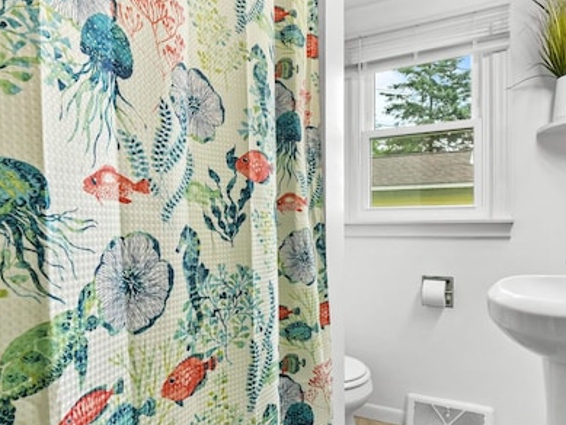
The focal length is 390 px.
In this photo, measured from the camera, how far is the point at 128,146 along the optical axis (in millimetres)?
510

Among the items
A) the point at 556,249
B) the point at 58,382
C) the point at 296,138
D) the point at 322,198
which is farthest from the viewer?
the point at 556,249

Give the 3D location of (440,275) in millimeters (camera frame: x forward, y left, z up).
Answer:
(1772, -750, -300)

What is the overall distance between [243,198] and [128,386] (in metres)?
0.32

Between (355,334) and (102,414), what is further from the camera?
(355,334)

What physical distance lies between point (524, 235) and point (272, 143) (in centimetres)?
140

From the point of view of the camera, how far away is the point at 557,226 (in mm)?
1515

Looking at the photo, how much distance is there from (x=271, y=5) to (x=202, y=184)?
0.35 metres

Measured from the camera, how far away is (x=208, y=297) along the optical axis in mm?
616

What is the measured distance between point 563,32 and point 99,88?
1.71 meters

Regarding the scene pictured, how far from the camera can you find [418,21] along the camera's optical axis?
1.84 m

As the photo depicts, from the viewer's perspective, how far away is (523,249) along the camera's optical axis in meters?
1.59

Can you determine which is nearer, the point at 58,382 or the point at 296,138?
the point at 58,382

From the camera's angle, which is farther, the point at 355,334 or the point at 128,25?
the point at 355,334

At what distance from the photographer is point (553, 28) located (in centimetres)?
145

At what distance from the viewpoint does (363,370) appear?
5.31 feet

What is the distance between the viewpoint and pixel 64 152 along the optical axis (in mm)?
399

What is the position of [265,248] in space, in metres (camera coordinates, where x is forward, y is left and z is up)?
(0.67, 0.02, -0.06)

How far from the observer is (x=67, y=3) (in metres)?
0.41

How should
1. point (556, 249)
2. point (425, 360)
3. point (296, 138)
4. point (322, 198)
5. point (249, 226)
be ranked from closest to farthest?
point (249, 226)
point (296, 138)
point (322, 198)
point (556, 249)
point (425, 360)

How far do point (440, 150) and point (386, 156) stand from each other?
28 cm

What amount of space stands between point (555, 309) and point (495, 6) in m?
1.48

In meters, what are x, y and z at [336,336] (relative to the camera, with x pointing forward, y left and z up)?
(1.10, -0.16, -0.36)
